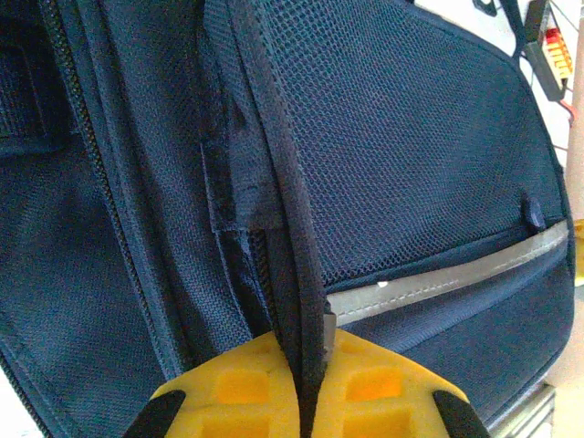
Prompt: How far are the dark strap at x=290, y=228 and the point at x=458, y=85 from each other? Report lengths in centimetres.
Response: 14.6 centimetres.

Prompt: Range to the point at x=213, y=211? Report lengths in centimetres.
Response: 9.4 centimetres.

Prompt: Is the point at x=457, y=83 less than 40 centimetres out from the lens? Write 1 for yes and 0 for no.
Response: 1

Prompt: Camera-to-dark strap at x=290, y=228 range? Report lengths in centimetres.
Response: 7.5 centimetres.

